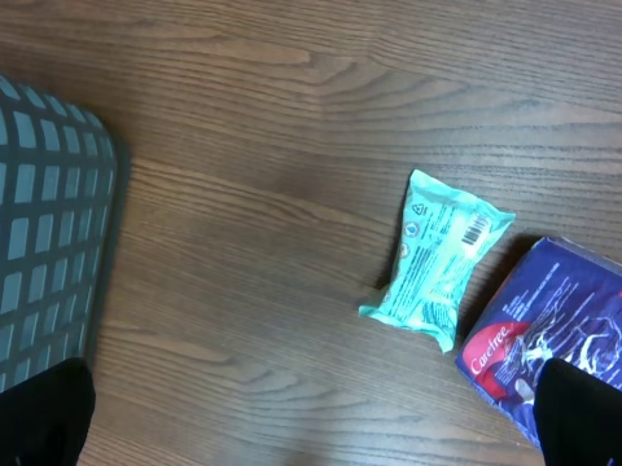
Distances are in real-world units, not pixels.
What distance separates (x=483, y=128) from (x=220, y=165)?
0.226 meters

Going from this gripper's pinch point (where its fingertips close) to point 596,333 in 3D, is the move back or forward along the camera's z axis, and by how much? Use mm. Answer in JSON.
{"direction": "forward", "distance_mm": 164}

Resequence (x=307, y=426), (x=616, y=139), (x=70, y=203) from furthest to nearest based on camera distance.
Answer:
(x=307, y=426)
(x=616, y=139)
(x=70, y=203)

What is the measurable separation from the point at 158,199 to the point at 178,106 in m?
0.088

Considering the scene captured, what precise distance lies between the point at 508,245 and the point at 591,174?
0.271 ft

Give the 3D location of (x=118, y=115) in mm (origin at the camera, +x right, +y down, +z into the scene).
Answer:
(-181, -110, 392)

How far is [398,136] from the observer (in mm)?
352

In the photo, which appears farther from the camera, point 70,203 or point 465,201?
point 465,201

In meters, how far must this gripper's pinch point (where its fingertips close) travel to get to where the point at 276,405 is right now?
0.331

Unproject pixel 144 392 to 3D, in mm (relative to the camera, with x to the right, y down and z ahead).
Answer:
(-169, 162, 421)

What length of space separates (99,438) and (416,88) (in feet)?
1.528

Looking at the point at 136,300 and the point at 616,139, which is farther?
the point at 136,300

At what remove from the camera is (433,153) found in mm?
349

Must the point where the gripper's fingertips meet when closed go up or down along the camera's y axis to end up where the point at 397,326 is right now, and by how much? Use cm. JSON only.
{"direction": "down", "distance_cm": 4.8}

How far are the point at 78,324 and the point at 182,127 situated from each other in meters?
0.196

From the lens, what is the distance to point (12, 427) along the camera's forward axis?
2.81 inches

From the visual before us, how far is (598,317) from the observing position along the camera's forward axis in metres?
0.262

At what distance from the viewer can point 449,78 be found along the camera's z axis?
13.41 inches

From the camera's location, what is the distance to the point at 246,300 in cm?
39.1

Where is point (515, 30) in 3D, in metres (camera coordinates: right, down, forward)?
(0.159, -0.159, 0.329)

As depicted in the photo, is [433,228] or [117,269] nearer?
[433,228]

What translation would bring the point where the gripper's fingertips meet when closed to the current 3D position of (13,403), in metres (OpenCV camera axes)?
(-0.050, -0.004, -0.022)

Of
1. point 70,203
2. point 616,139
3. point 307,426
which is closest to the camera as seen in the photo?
point 70,203

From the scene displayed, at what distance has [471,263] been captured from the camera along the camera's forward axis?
33.1 centimetres

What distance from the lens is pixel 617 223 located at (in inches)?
13.05

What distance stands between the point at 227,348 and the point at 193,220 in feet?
0.413

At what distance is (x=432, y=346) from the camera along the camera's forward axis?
36.7 cm
